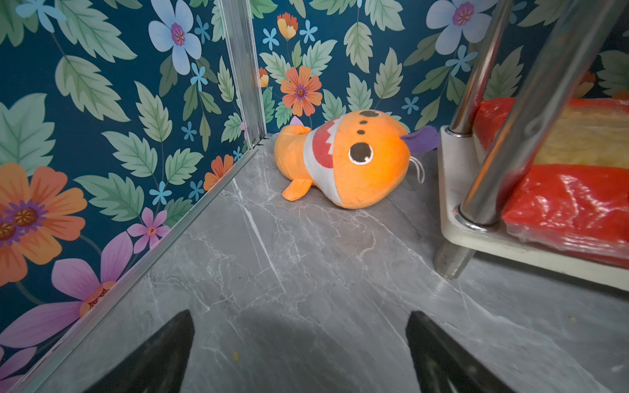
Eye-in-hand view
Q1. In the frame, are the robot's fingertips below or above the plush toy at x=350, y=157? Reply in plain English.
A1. The robot's fingertips appear below the plush toy at x=350, y=157 in the frame.

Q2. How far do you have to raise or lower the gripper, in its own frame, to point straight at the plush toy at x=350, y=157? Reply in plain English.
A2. The up/down move of the end effector in its own frame that lines it up with the plush toy at x=350, y=157 is 21 mm up.

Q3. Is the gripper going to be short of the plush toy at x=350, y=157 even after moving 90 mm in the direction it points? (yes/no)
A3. Yes

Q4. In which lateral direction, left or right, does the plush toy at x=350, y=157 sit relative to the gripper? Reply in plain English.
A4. The lateral correction needed for the plush toy at x=350, y=157 is to the right.

